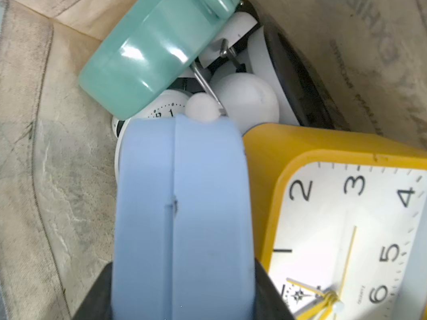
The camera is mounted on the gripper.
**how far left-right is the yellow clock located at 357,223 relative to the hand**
Seen from the wrist camera, the yellow clock located at 357,223 is offset from the fingertips by 8.1 centimeters to the right.

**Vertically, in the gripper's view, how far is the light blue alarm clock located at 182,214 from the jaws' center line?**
Looking through the wrist camera, the vertical separation between the gripper's forward line and the light blue alarm clock located at 182,214 is 3.3 centimeters up.

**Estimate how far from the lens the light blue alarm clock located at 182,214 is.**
From the lens, the light blue alarm clock located at 182,214 is about 7.5 centimeters away.

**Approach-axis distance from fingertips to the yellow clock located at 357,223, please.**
The along-axis distance from the fingertips to the yellow clock located at 357,223 works out to 3.0 centimeters.

